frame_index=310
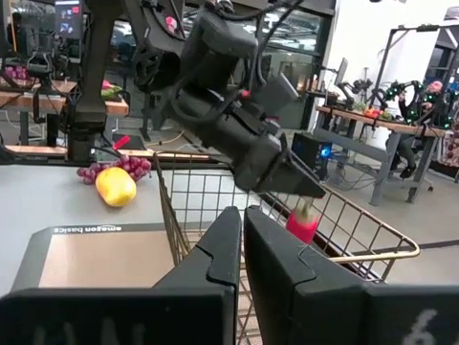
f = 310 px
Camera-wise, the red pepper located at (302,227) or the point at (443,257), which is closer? the red pepper located at (302,227)
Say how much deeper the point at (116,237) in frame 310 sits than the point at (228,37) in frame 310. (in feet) roughly 0.3 ft
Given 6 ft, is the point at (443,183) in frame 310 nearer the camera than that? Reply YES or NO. NO
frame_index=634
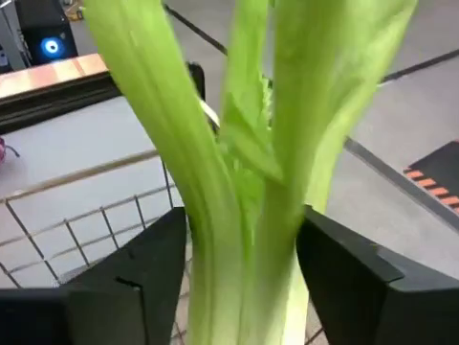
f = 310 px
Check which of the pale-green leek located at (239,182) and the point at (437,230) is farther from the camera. the point at (437,230)
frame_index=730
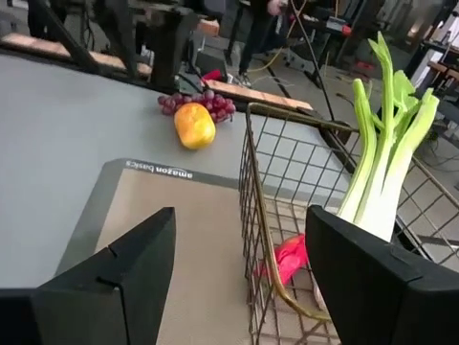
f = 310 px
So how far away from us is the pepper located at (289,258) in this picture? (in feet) roughly 1.0 ft
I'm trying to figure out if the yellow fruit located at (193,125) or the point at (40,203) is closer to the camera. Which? the point at (40,203)
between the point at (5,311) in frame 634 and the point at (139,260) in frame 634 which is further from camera the point at (139,260) in frame 634
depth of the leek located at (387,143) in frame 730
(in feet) roughly 1.2 ft
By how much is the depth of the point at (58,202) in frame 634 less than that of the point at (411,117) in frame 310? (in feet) 9.3 ft
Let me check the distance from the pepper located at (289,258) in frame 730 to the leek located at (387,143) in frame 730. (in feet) roughly 0.6 ft
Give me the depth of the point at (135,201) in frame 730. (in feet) roughly 1.2 ft
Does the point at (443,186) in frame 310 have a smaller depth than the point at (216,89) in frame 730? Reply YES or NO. NO
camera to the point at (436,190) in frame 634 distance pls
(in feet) roughly 4.9 ft
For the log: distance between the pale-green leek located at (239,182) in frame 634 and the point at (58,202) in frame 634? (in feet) roughly 1.0 ft
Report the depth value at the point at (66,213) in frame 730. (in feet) roughly 1.1 ft
